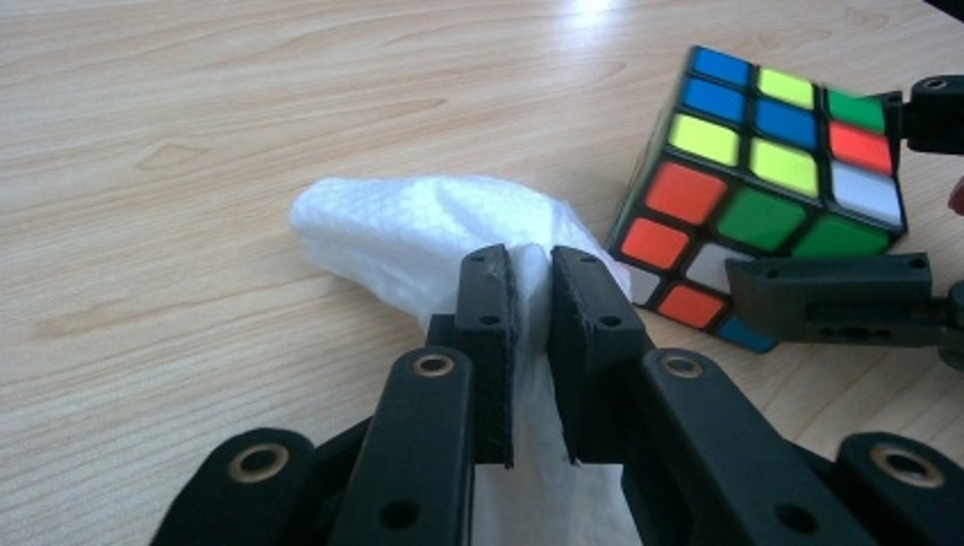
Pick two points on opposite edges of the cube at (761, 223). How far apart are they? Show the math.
Actual size: about 7.5 cm
Endpoints: (719, 335), (815, 84)
Size in pixels = sqrt((815 - 719)^2 + (335 - 84)^2) = 269 px
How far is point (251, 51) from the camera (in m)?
0.208
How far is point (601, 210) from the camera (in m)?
0.179
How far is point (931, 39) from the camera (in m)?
0.311
